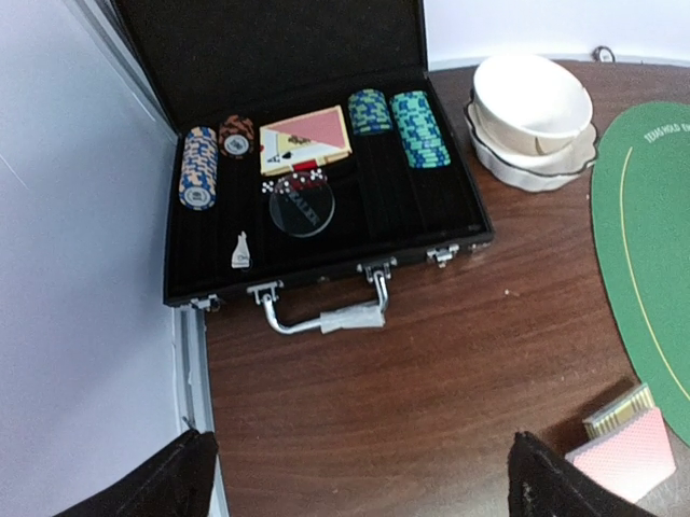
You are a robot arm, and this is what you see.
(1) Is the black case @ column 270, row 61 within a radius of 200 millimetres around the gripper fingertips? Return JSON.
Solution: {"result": false}
